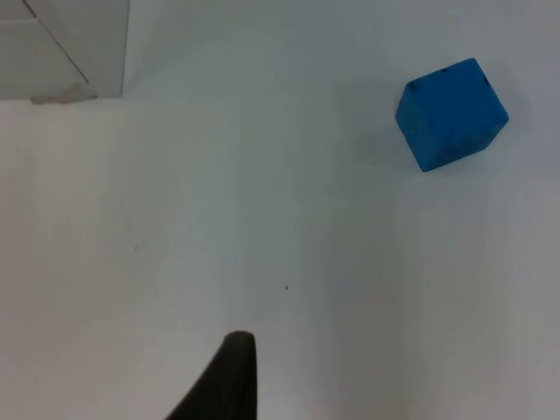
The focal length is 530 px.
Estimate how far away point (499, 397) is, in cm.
34.3
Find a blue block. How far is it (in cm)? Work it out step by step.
Position in the image: (453, 113)
Edge pixels: (404, 136), (494, 91)
Apparent size = √((494 - 404)² + (136 - 91)²) = 101 px
Real size ≈ 6.7 cm
Depth = focal length × real size / apparent size = 530 × 6.7 / 101 = 35.2 cm
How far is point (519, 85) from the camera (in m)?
0.404
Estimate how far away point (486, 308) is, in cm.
35.9
